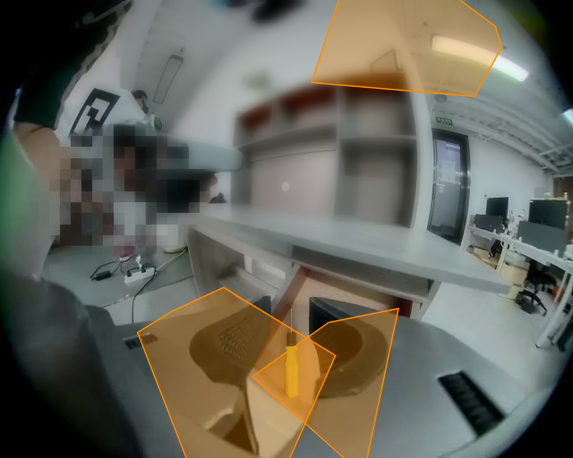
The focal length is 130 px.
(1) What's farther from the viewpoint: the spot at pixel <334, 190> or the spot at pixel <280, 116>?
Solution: The spot at pixel <280, 116> is further away.
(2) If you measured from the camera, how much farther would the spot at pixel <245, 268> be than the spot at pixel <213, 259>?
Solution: That's about 21.8 centimeters.
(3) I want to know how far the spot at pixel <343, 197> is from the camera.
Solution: It's 50.6 centimeters away.
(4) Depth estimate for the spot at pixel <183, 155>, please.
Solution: Estimated at 8.5 centimeters.
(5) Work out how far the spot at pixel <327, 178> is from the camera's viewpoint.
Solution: Approximately 57.1 centimeters.
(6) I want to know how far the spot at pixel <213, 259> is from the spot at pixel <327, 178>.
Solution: Roughly 74.2 centimeters in a straight line.
